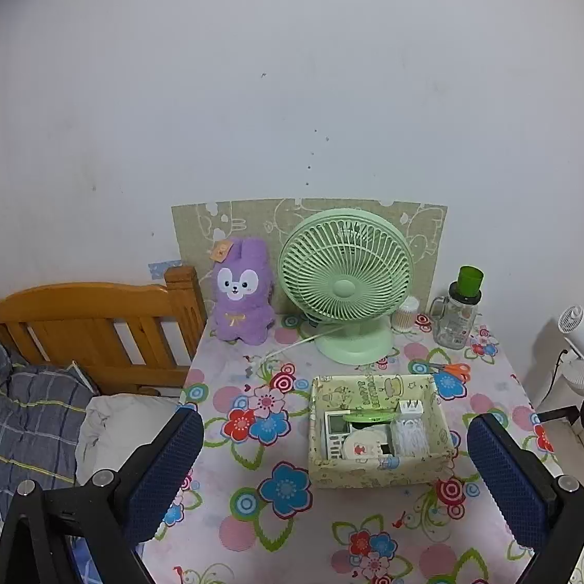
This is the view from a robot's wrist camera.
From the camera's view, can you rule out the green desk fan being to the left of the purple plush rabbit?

yes

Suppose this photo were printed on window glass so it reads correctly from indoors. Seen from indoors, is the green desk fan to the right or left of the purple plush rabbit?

right

